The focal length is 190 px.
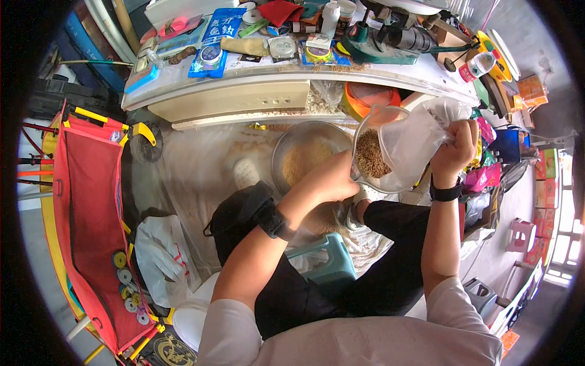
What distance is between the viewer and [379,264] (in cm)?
41.8

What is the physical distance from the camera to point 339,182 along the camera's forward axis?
274mm

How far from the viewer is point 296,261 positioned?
0.81 meters

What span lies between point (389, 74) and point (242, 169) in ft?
2.09

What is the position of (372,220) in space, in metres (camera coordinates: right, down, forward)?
(0.244, 0.145, 0.616)

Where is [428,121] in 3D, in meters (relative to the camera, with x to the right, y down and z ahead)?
(0.188, -0.086, 0.224)

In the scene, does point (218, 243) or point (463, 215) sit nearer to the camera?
point (218, 243)

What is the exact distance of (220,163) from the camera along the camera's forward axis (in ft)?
2.59

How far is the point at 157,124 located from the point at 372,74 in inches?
38.67

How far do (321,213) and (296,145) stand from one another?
30.9 cm

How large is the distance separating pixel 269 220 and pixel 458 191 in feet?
1.02

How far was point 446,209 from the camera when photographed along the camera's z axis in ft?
0.80

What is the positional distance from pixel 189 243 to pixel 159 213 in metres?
0.24

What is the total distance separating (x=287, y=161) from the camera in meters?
0.79

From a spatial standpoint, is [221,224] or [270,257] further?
[221,224]

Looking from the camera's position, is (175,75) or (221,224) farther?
(175,75)

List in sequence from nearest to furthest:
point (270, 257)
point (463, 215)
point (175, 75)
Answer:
point (270, 257) < point (175, 75) < point (463, 215)

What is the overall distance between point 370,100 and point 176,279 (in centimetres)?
109.2

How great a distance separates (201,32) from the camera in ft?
1.17

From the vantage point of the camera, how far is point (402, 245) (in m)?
0.40

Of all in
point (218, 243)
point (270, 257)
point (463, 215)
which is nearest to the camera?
point (270, 257)

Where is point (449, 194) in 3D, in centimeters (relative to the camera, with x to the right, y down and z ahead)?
(24.1, 2.5, 23.6)

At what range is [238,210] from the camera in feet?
0.98
